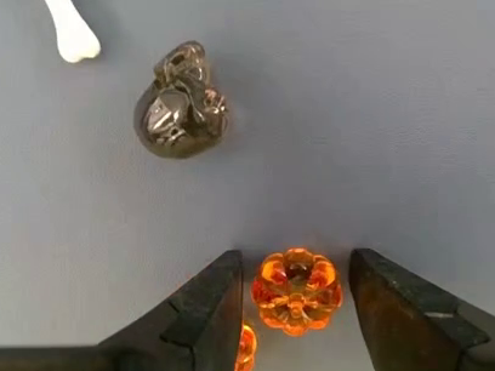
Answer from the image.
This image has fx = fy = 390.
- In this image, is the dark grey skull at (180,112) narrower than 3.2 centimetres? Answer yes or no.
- Yes
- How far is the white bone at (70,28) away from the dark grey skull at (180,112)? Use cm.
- It's about 3.1 centimetres.
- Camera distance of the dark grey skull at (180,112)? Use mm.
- Maybe 77 millimetres.
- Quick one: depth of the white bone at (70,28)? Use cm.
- Around 8.2 centimetres.
